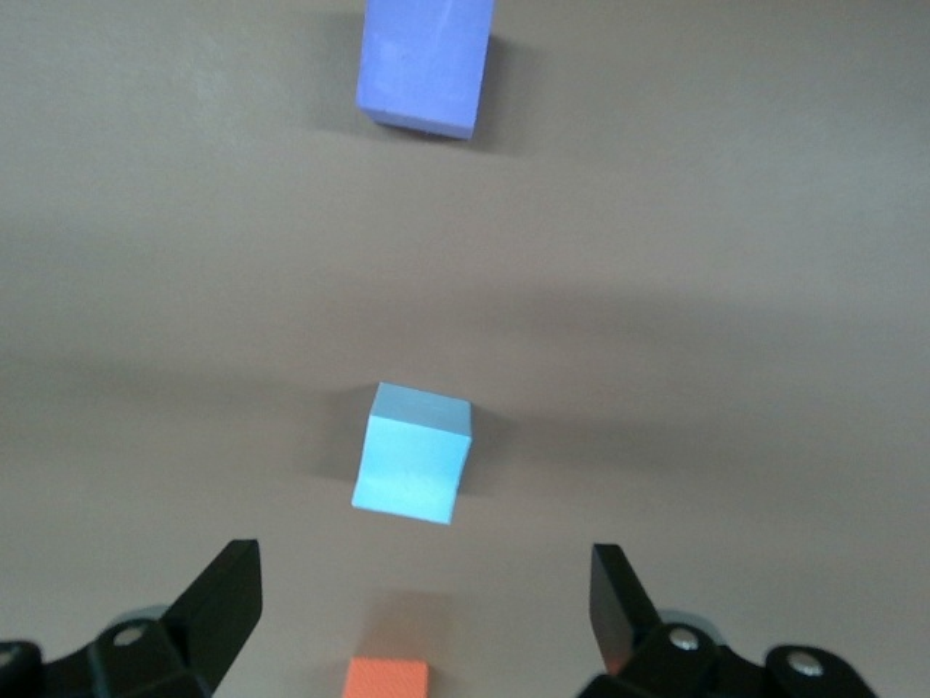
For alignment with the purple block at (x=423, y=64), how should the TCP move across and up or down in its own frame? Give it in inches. It's 0.4 in left and 7.3 in up.
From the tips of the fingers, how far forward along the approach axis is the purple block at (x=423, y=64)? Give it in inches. Looks like 5.3 in.
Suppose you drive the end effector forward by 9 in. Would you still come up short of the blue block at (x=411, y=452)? no
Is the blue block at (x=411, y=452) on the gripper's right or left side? Should be left.
